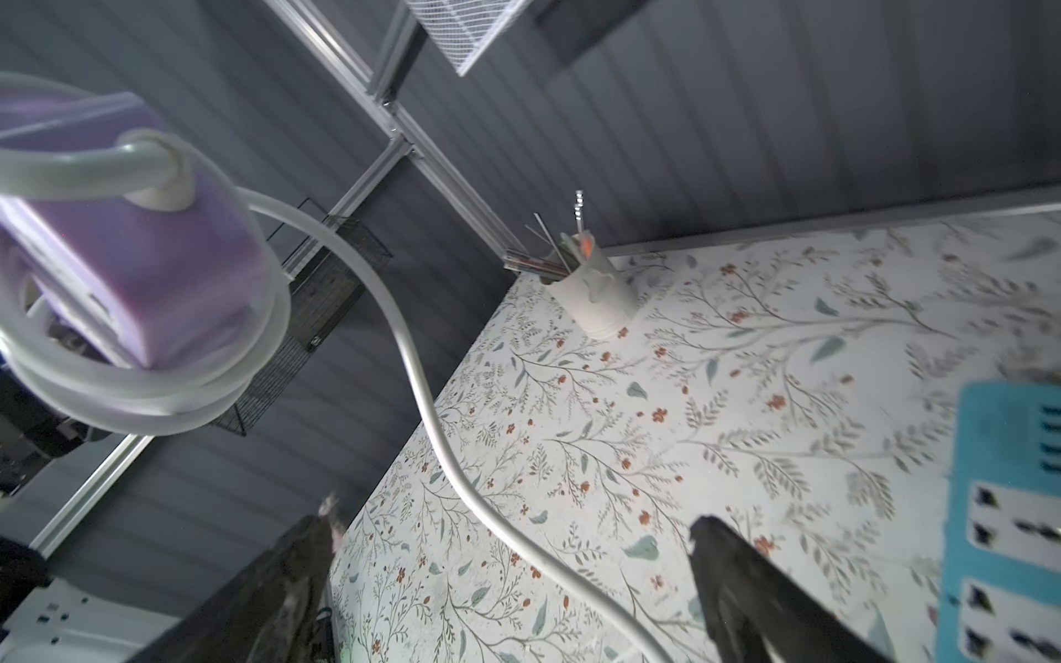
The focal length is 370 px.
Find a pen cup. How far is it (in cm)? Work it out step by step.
Position in the image: (594, 295)
Endpoints: (569, 314), (617, 271)
Span in the image = sqrt((617 - 569)**2 + (314 - 271)**2) = 64 px
Physical span ~ 8.2 cm
Depth = focal length * physical span / span in the image = 370 * 8.2 / 64 = 47.4 cm
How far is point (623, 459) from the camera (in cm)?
39.8
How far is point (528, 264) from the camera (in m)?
0.525
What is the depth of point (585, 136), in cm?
54.0
